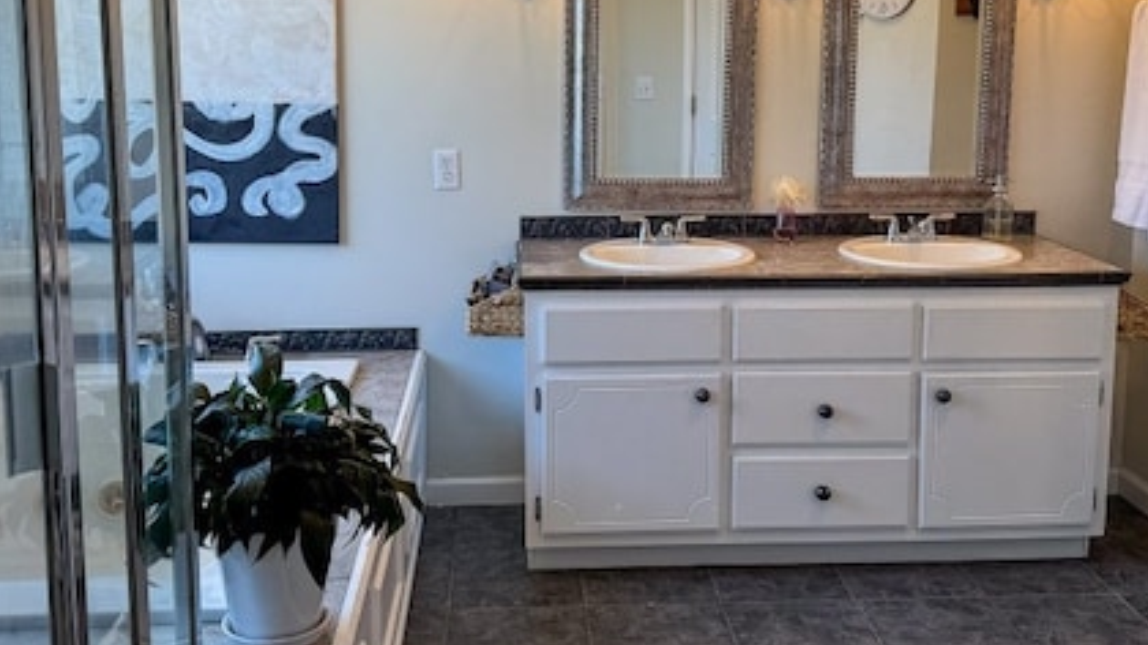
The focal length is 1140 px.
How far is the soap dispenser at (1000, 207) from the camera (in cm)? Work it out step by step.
Endpoints: (999, 174), (998, 239)
True size ≈ 19.6 cm
Apparent size = sqrt((999 - 998)^2 + (239 - 174)^2) = 65 px
Distance from the camera = focal length * true size / apparent size = 1140 * 19.6 / 65 = 343.8 cm
